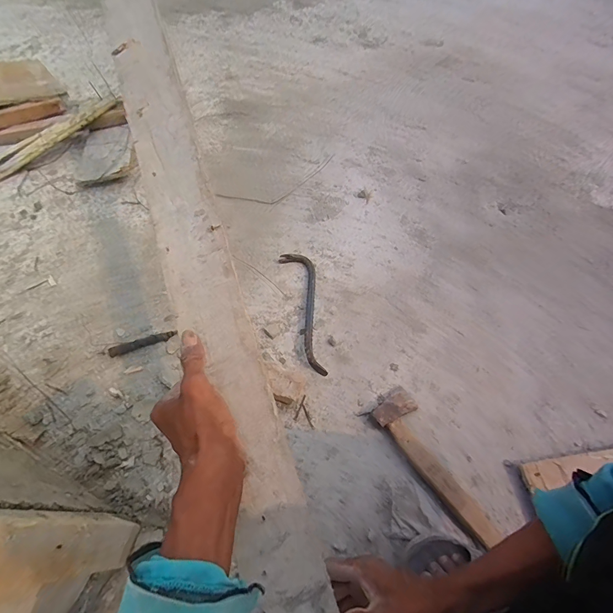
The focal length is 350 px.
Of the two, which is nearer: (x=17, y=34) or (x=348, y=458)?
(x=348, y=458)

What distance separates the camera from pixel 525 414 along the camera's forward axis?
62.8 cm

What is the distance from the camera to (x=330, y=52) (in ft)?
4.909

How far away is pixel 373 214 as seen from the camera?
0.922 m

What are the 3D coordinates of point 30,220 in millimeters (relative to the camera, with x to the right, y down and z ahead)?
(-733, -227, 915)

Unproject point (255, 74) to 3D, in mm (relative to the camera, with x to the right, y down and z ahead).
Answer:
(-204, -926, 1379)

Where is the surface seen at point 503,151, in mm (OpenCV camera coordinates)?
(605, -476, 1059)

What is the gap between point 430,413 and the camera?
63.1cm

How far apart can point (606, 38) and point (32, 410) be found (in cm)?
244.0

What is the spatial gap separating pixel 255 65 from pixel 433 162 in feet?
2.950

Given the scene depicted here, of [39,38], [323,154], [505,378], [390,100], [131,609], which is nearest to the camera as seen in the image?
[131,609]

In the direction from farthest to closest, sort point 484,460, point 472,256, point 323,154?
1. point 323,154
2. point 472,256
3. point 484,460

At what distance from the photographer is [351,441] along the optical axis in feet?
1.983

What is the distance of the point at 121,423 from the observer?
61.7 cm

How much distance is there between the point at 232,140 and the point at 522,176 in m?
0.892

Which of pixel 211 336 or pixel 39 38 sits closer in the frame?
pixel 211 336

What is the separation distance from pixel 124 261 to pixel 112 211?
193mm

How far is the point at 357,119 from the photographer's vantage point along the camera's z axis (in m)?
1.196

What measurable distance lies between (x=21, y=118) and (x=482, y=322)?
1503mm

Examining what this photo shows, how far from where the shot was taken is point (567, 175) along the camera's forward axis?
3.326ft

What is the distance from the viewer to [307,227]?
89.0 centimetres

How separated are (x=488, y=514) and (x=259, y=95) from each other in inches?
54.84

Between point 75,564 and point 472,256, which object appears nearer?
point 75,564
